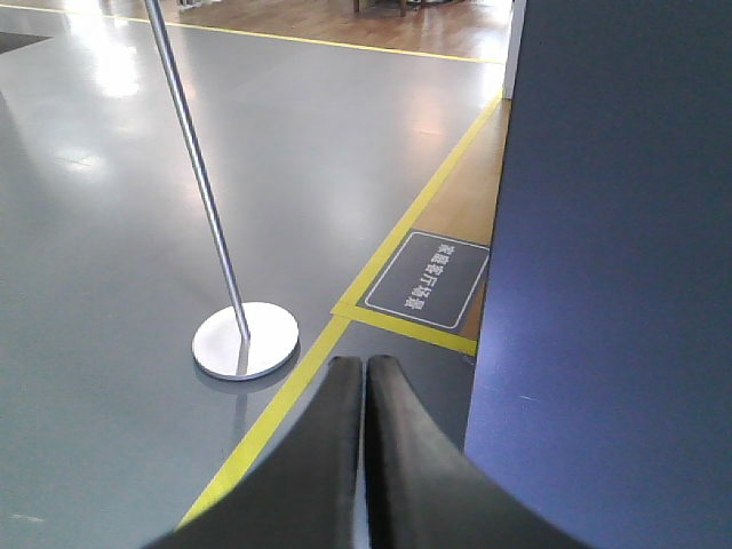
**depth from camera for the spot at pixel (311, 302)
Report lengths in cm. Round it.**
170 centimeters

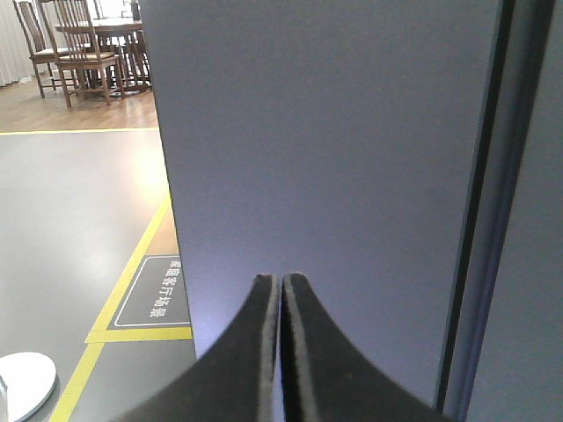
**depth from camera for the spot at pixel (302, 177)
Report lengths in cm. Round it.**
55 centimeters

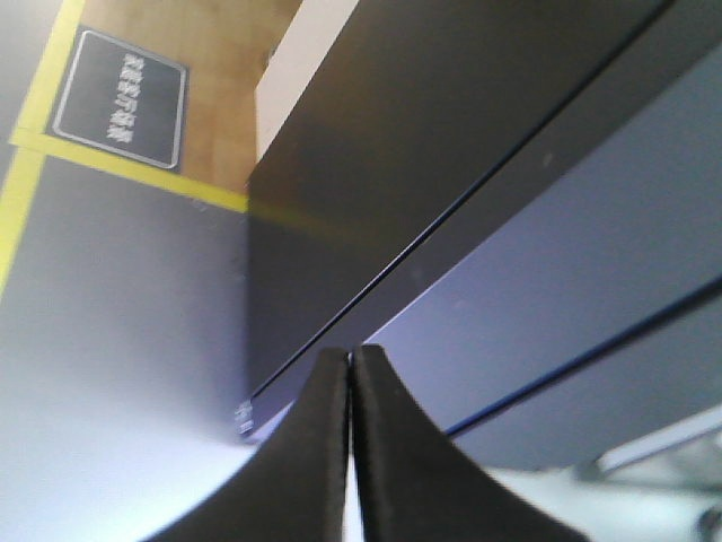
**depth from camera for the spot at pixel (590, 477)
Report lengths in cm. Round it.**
159 centimeters

